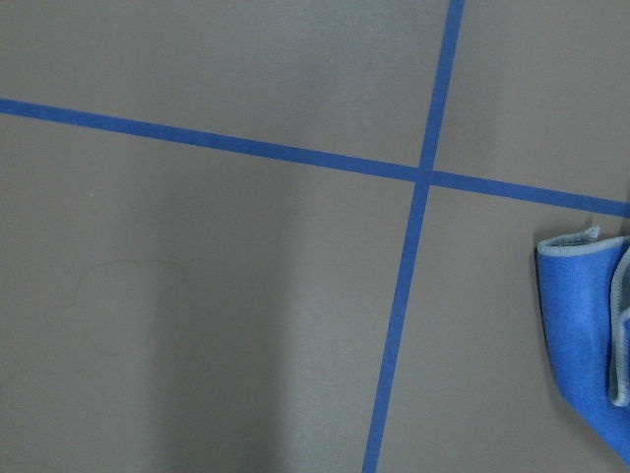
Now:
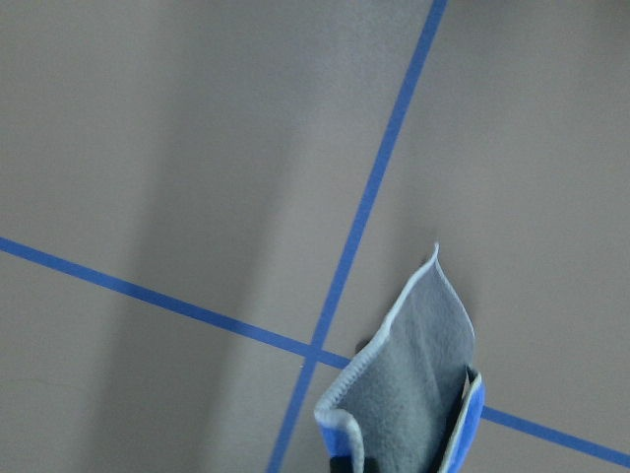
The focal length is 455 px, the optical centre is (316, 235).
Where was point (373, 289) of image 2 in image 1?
[481, 92]
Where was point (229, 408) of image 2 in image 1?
[342, 255]
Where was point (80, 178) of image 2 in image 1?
[138, 28]
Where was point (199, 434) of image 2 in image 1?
[313, 290]
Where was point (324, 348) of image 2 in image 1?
[435, 168]
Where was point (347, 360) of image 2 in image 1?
[469, 178]
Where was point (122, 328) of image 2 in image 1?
[211, 187]
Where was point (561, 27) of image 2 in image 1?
out of view
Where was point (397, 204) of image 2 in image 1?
out of view
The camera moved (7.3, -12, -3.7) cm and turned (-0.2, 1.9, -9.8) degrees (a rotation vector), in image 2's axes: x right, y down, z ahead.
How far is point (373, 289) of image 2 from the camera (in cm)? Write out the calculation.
Match in image 1: (481, 92)
Lens distortion: small
Without the rotation = (481, 92) rotated by (0.2, -1.9, 9.8) degrees = (486, 121)
Disparity in y = 121 - 289 = -168 px
Pixels from centre = 121 - 235 = -114 px
Depth = (focal length · move down - pixels from centre · move ahead) / disparity = (455 · (-12) - (-114) · (-3.7)) / (-168) = (-5460 - 421.8) / (-168) = -5881.8 / (-168) = 35.0 cm
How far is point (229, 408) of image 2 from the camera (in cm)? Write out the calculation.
Match in image 1: (342, 255)
Lens distortion: small
Without the rotation = (342, 255) rotated by (0.2, -1.9, 9.8) degrees = (323, 256)
Disparity in y = 256 - 408 = -152 px
Pixels from centre = 256 - 235 = 21 px
Depth = (focal length · move down - pixels from centre · move ahead) / disparity = (455 · (-12) - 21 · (-3.7)) / (-152) = (-5460 - (-77.7)) / (-152) = -5382.3 / (-152) = 35.4 cm
